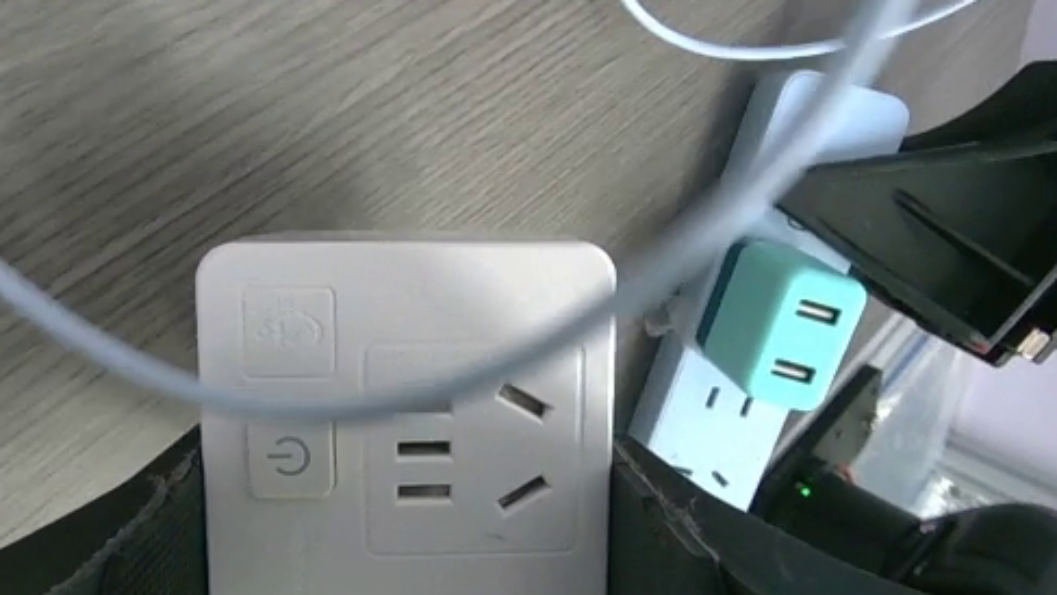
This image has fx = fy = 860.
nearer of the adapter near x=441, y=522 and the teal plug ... adapter
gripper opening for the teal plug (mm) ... 41
